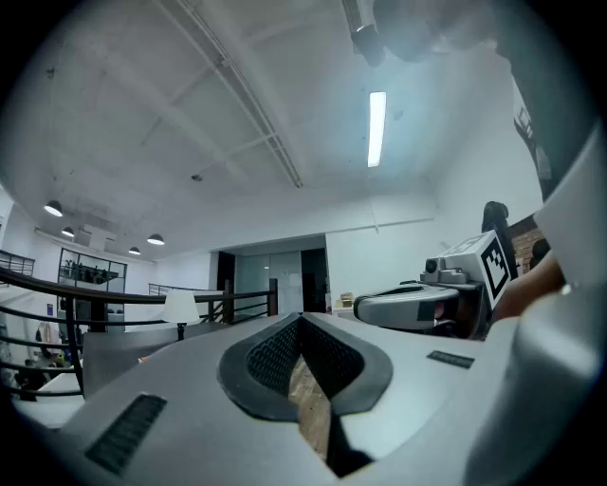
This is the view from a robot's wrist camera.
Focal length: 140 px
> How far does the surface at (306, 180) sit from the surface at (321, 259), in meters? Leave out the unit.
2.78
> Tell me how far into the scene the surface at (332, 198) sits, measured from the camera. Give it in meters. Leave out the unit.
3.19
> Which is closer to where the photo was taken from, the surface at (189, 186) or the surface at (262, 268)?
surface at (189, 186)
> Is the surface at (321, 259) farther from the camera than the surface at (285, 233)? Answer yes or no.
Yes
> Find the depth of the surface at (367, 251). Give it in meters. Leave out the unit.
2.72
